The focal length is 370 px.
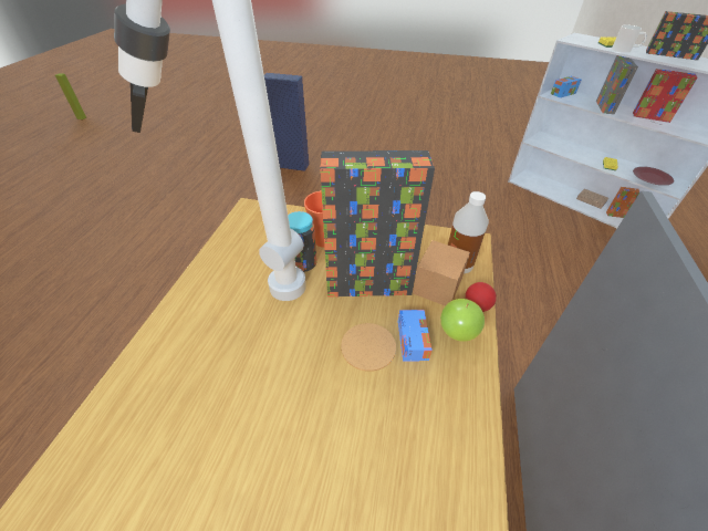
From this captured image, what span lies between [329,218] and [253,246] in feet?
1.07

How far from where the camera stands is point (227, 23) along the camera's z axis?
1.486 ft

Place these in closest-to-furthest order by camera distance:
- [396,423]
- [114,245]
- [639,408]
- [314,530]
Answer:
[314,530]
[396,423]
[639,408]
[114,245]

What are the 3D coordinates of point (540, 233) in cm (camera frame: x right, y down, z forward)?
(103.5, -17.5, 208.2)

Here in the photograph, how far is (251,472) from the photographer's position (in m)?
0.55

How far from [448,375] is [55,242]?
2206mm

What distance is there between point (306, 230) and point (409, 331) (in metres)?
0.29

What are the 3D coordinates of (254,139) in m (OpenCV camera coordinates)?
(-0.146, -0.185, 0.553)

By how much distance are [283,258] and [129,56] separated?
1.302ft

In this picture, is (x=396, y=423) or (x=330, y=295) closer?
(x=396, y=423)

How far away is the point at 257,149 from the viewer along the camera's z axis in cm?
56.3

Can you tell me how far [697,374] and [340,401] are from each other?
21.90 inches

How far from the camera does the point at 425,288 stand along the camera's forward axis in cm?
77.2

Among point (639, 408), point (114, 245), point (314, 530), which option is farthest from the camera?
point (114, 245)

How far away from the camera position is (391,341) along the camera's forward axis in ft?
2.33

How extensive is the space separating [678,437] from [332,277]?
62.9 cm

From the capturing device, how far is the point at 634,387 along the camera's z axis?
0.72 meters

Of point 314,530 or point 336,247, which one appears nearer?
point 314,530

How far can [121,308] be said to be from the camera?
167.2cm

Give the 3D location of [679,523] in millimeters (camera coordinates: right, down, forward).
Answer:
(489, 388, 562)

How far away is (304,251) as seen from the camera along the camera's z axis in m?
0.80

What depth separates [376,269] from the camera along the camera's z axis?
0.74m

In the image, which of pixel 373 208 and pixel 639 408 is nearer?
pixel 373 208
